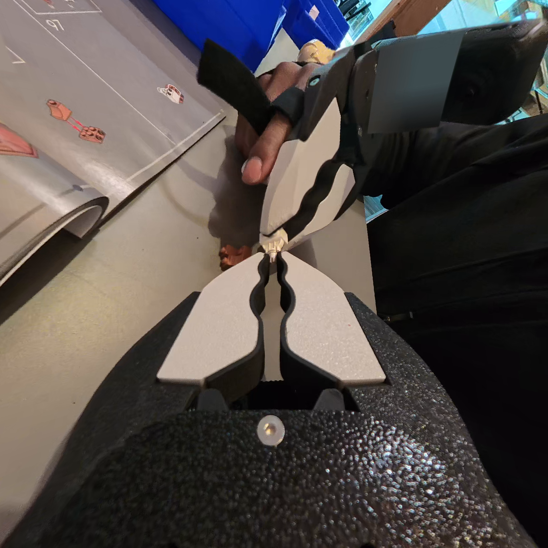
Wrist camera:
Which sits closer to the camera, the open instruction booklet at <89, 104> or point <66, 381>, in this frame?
It looks like point <66, 381> is nearer.
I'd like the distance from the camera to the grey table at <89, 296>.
11.0 centimetres or so.
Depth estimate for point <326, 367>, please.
Roughly 6.6 centimetres.
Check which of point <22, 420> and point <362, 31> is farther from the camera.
The farther one is point <362, 31>.
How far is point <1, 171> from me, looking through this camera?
Maybe 7.5 centimetres.
